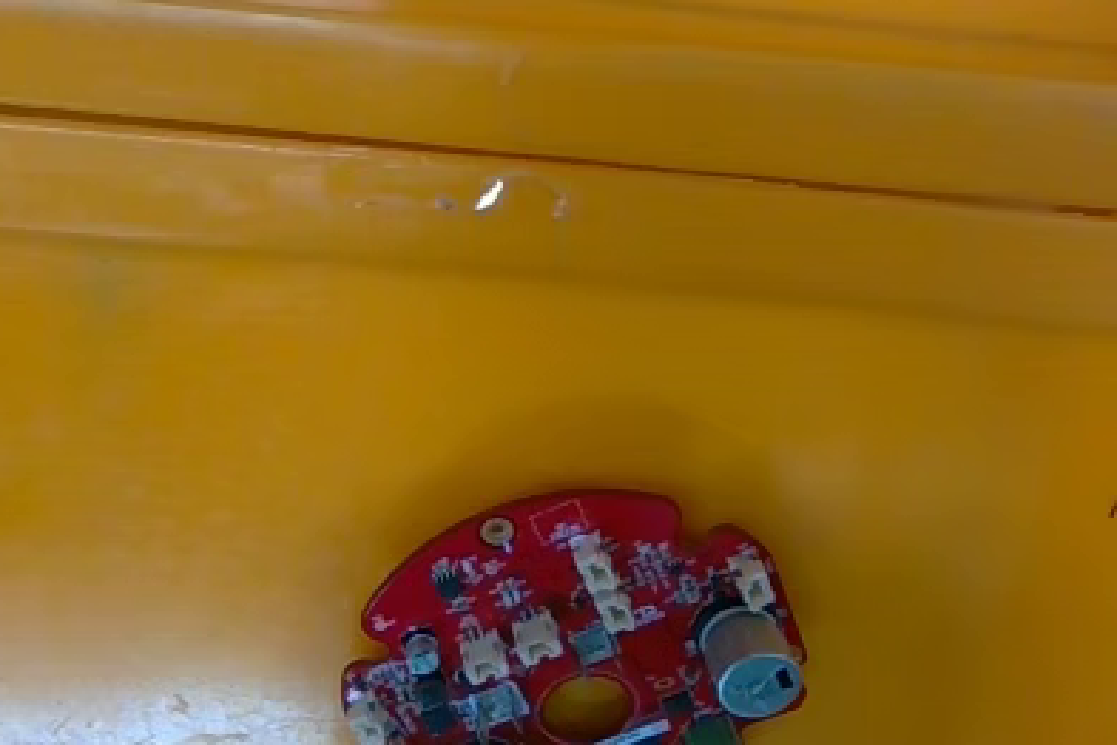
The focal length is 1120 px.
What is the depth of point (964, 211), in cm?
14.0
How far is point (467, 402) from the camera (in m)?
0.22
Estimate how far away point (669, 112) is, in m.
0.14
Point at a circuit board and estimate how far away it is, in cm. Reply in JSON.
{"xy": [490, 626], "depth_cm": 22.2}
